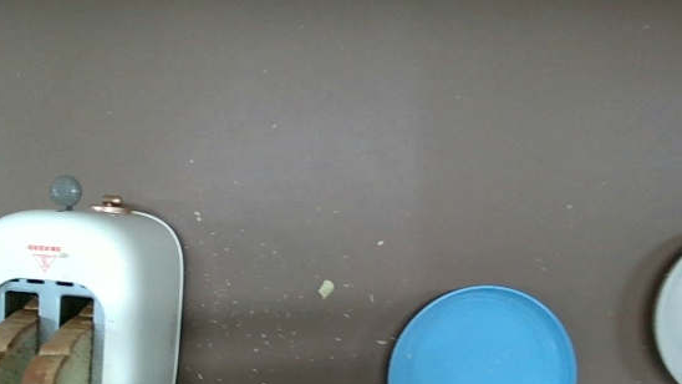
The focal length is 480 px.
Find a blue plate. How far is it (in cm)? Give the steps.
Pixel: (484, 364)
Edge pixels: (388, 377), (575, 377)
Apparent size = 575 - 388 = 187 px
Actual size ≈ 19.9 cm
Distance = focal length · actual size / apparent size = 480 · 19.9 / 187 = 51.1 cm
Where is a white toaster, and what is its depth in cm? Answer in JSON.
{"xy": [113, 256], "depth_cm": 35.4}
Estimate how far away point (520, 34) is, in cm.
49.5
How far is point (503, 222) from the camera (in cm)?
51.3
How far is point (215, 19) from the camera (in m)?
0.491
